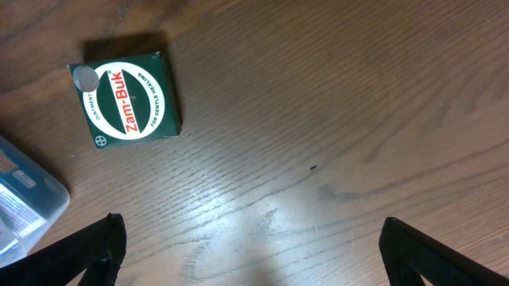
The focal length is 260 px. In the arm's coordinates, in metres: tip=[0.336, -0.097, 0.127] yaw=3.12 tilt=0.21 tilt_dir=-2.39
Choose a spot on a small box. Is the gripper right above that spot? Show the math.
Small box: pixel (130, 108)
Where the gripper would land: (229, 137)
Gap right in the picture ≈ -0.072 m
Gap up in the picture ≈ 0.031 m
Picture right, in the arm's axes = (cos(yaw), sin(yaw)) = (cos(3.12), sin(3.12)) = (-1.000, 0.022)
Picture up, in the arm's axes = (-sin(yaw), cos(yaw)) = (-0.022, -1.000)
Move = gap right × picture right + gap up × picture up = -0.072 × (-1.000, 0.022) + 0.031 × (-0.022, -1.000) = (0.071, -0.033) m
Goal = tip + move = (0.336, -0.097) + (0.071, -0.033) = (0.407, -0.130) m
Distance to move = √(0.071² + (-0.033)²) = 0.078 m
Lined up (within 0.02 m)? 0.078 ≥ 0.02, so no
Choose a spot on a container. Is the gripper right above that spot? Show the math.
Container: pixel (34, 195)
Where the gripper would land: (229, 137)
Gap right in the picture ≈ -0.156 m
Gap up in the picture ≈ -0.037 m
Picture right, in the arm's axes = (cos(yaw), sin(yaw)) = (cos(3.12), sin(3.12)) = (-1.000, 0.022)
Picture up, in the arm's axes = (-sin(yaw), cos(yaw)) = (-0.022, -1.000)
Move = gap right × picture right + gap up × picture up = -0.156 × (-1.000, 0.022) + (-0.037) × (-0.022, -1.000) = (0.157, 0.034) m
Goal = tip + move = (0.336, -0.097) + (0.157, 0.034) = (0.493, -0.063) m
Distance to move = √(0.157² + 0.034²) = 0.161 m
Lined up (within 0.02 m)? 0.161 ≥ 0.02, so no
